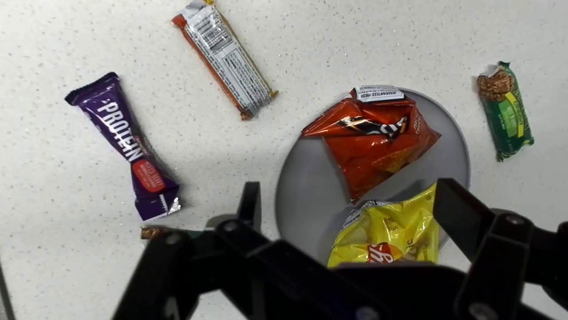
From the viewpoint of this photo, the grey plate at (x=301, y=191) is 39.0 centimeters away.
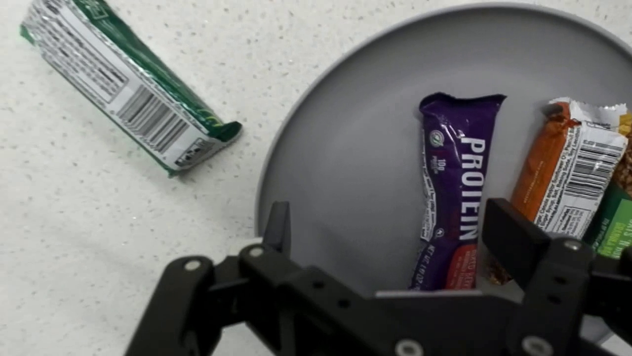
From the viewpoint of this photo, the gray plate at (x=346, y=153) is 22.5 centimeters away.
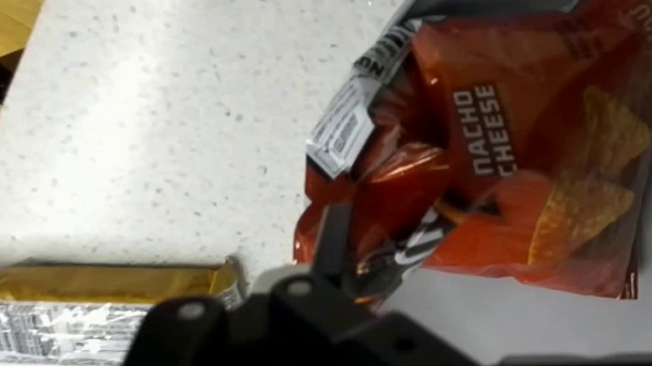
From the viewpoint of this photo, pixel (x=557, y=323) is 26.1 centimeters away.
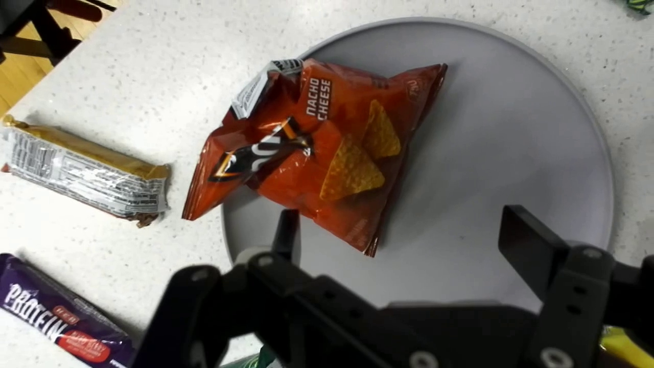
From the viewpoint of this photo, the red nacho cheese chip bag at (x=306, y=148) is 20.8 centimeters away.
